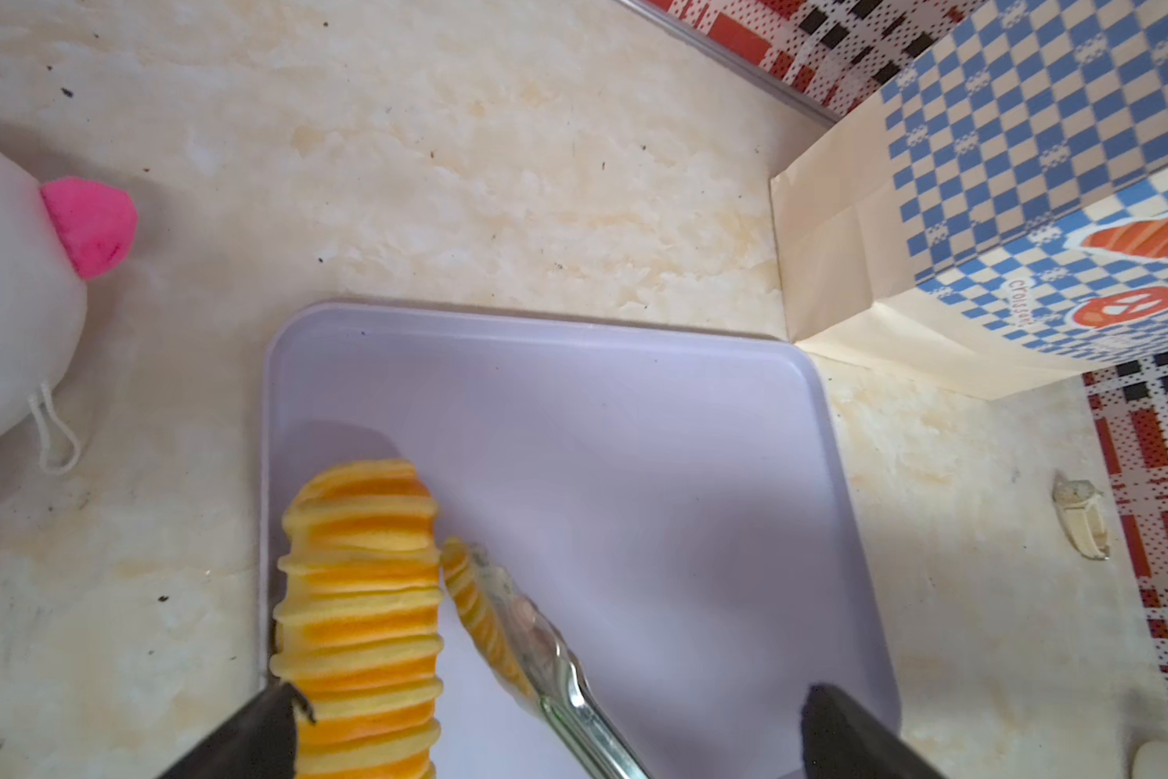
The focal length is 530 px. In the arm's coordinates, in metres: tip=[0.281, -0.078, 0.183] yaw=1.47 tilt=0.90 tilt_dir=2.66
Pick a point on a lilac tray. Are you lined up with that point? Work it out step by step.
Lilac tray: pixel (629, 456)
Spot straight below the gripper: (402, 670)
Gap right in the image ≈ 0.136 m
Gap up in the image ≈ 0.106 m
Image right, in the arm's axes = (cos(yaw), sin(yaw)) = (cos(1.47), sin(1.47)) = (0.101, 0.995)
Image up, in the arm's axes = (-sin(yaw), cos(yaw)) = (-0.995, 0.101)
Move = gap right × image right + gap up × image up = 0.136 × (0.101, 0.995) + 0.106 × (-0.995, 0.101) = (-0.092, 0.146) m
New position = tip + move = (0.281, -0.078) + (-0.092, 0.146) = (0.189, 0.068) m
Distance to move = √((-0.092)² + 0.146²) = 0.173 m
Lined up (within 0.02 m)? 0.173 ≥ 0.02, so no
